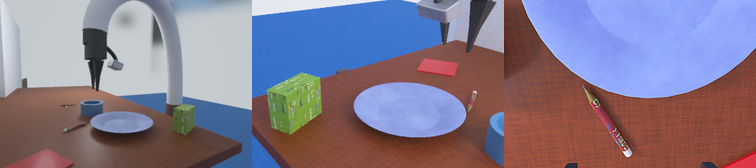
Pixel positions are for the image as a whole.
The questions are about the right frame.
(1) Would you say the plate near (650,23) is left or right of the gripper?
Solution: right
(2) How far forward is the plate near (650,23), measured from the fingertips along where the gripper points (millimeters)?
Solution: about 121 mm
